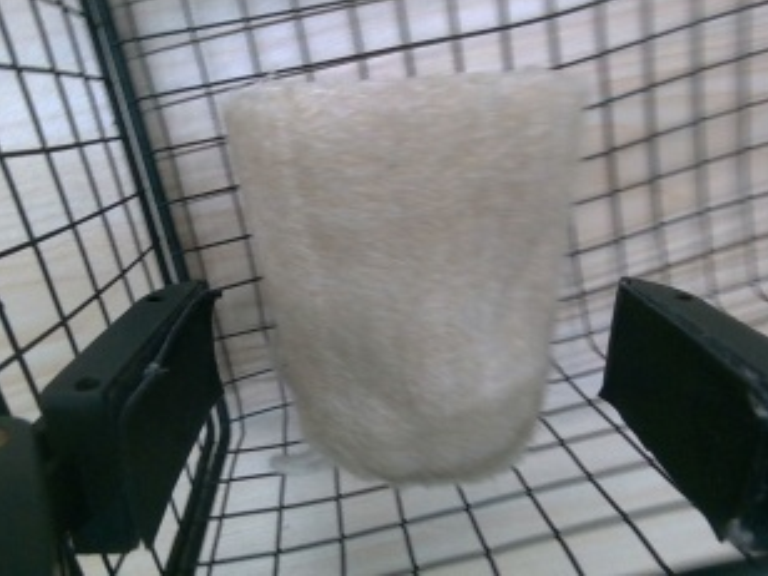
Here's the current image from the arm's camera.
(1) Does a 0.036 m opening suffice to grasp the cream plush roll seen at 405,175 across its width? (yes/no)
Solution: No
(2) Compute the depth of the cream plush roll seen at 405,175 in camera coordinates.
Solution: Around 8.0 cm
